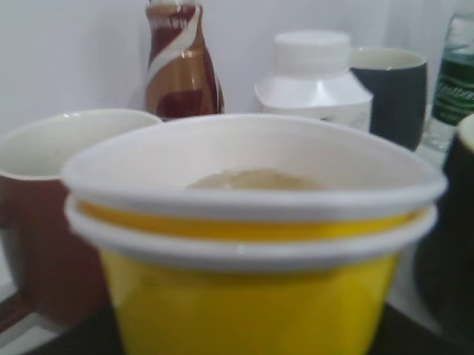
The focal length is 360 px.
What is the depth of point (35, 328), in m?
0.172
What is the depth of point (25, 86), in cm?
29.0
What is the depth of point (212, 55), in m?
0.342
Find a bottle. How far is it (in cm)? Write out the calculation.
Pixel: (183, 86)
Edge pixels: (149, 60), (211, 60)
Span in the image = 211 − 149 = 62 px
Actual span ≈ 4.1 cm
Depth = focal length × actual span ÷ span in the image = 360 × 4.1 ÷ 62 = 23.8 cm
